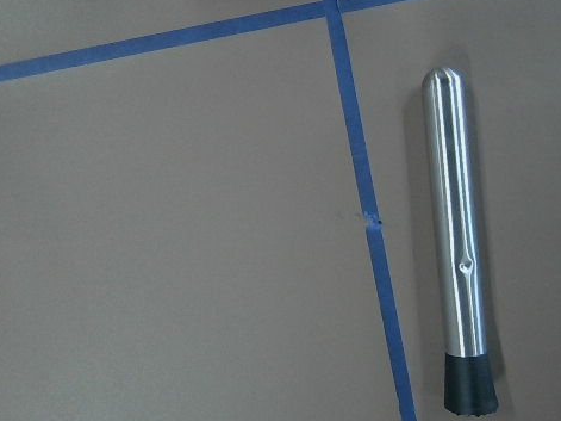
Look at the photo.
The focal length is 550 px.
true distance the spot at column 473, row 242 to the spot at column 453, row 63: 111 millimeters
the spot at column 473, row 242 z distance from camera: 332 millimeters
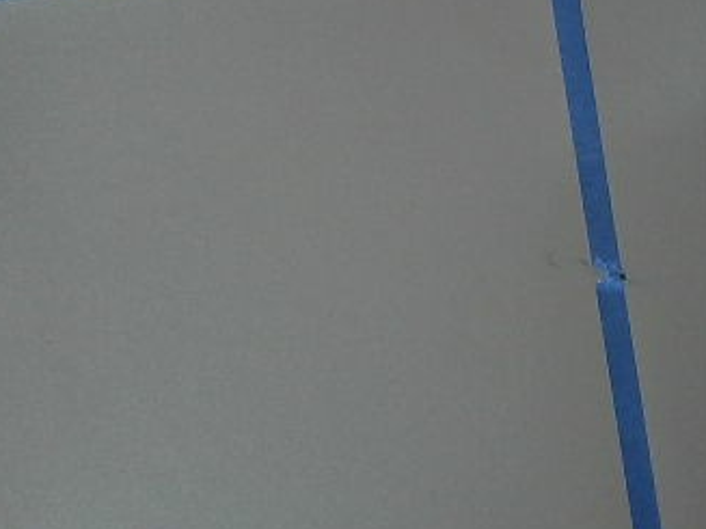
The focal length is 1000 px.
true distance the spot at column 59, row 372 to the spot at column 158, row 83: 111 millimeters
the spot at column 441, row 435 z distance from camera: 362 millimeters
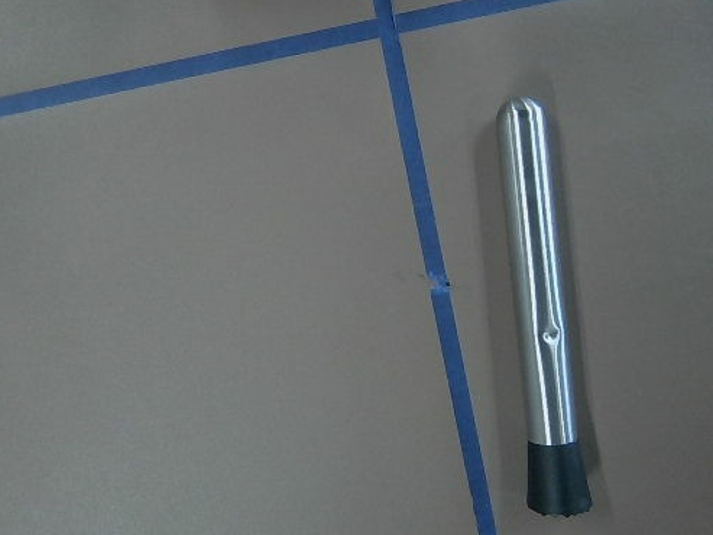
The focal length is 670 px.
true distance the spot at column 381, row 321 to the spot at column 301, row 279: 47 millimeters
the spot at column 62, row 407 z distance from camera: 361 millimeters
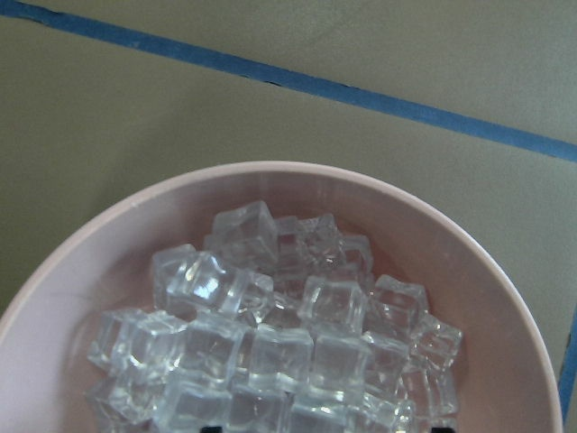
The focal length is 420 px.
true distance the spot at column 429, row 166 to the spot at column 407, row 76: 54 millimeters
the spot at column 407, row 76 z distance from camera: 241 millimeters
